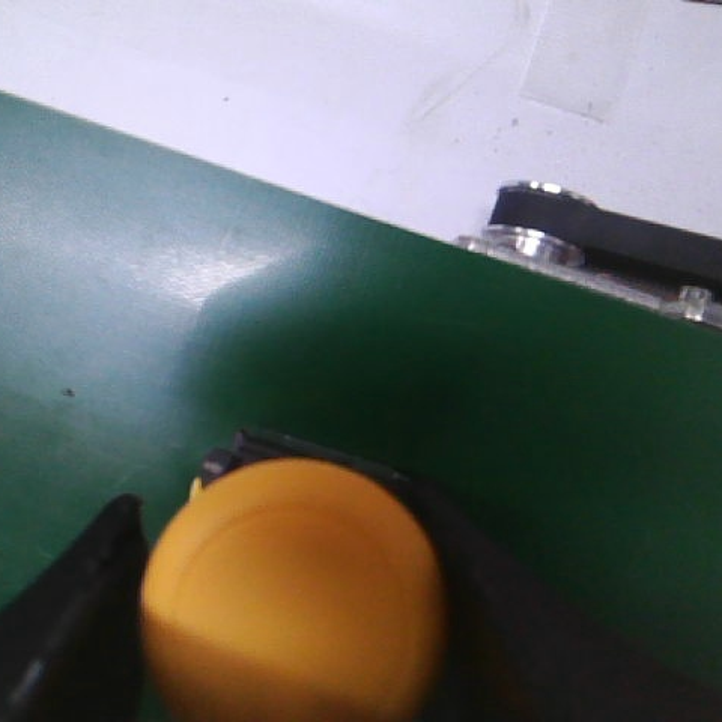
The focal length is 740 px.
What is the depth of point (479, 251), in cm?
16.6
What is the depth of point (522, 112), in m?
0.236
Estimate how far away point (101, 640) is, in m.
0.074
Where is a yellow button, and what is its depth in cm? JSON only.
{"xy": [292, 600], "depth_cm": 8.0}
